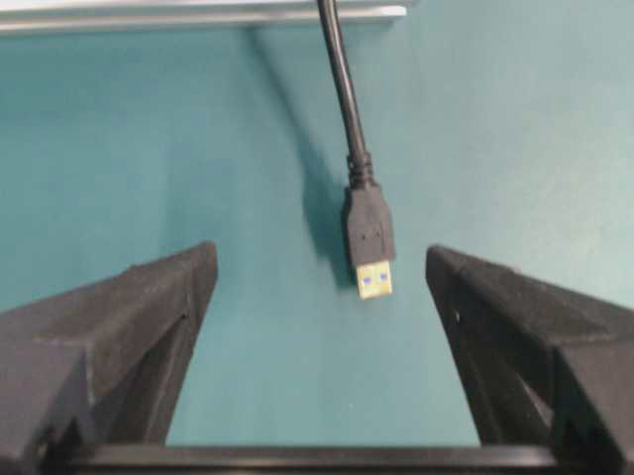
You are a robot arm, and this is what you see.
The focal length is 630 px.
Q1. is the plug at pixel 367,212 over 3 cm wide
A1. No.

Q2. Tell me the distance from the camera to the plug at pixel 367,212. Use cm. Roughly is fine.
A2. Roughly 21 cm.

